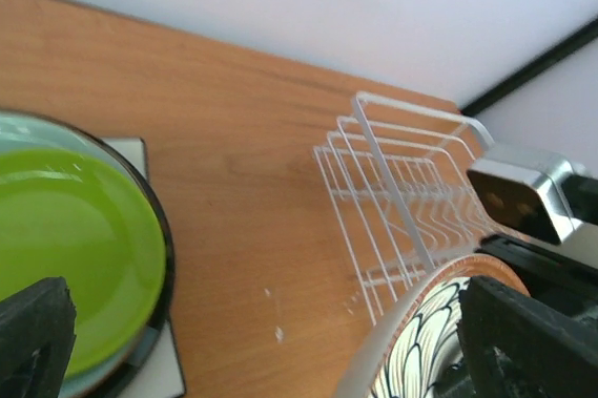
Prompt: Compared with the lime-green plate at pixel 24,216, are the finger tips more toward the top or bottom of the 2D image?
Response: The finger tips are nearer the bottom of the 2D image than the lime-green plate at pixel 24,216.

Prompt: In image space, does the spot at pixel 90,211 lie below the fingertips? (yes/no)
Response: No.

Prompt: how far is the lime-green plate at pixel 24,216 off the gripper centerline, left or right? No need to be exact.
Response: Just about 6 inches to the left.

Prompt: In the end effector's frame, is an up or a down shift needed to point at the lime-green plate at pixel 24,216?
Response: It's down in the gripper's frame.

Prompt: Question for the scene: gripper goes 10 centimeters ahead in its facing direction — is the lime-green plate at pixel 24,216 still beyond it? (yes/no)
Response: yes

